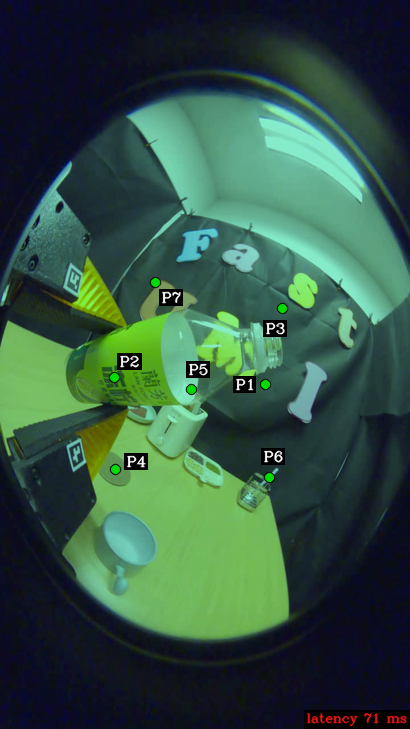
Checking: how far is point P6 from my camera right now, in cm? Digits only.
51.6
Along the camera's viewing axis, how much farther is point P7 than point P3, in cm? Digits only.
20.3
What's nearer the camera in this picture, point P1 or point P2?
point P2
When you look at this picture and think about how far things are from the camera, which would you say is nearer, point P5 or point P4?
point P5
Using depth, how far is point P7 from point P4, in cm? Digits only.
101.5
